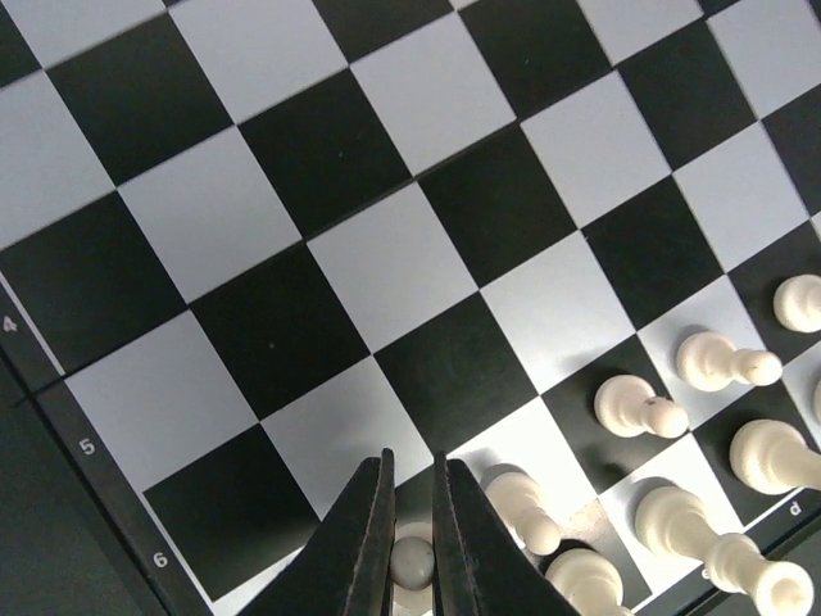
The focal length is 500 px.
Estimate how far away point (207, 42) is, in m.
0.120
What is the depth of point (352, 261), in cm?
12.4
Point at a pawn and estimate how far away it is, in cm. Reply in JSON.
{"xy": [711, 362], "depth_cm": 12.7}
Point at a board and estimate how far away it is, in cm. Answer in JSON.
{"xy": [317, 234], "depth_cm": 12.3}
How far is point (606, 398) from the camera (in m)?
0.128
